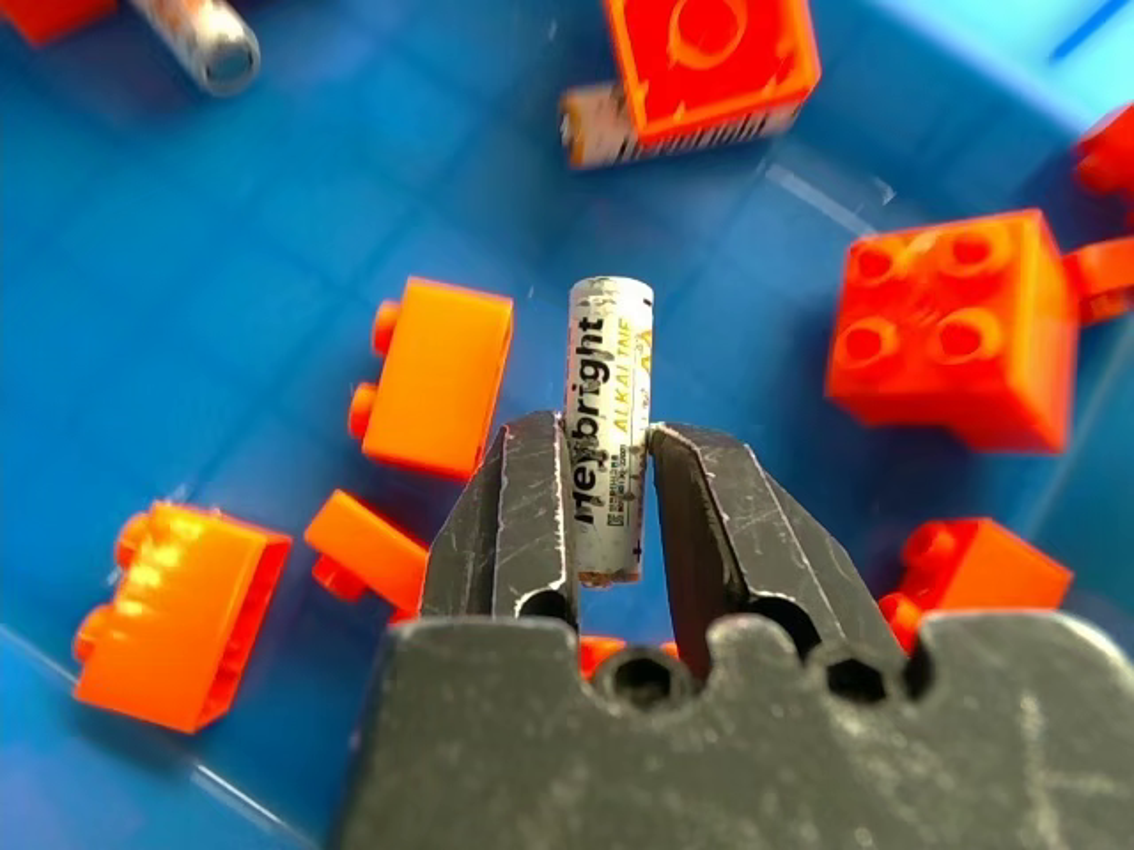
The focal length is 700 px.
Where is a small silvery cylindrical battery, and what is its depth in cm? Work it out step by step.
Position in the image: (610, 411)
Edge pixels: (599, 585), (612, 277)
Apparent size = √((612 - 599)² + (585 - 277)²) = 308 px
Real size ≈ 4.9 cm
Distance from the camera = focal length × real size / apparent size = 700 × 4.9 / 308 = 11.1 cm
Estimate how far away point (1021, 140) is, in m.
0.161
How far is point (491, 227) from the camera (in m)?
0.162
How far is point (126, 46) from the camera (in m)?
0.162
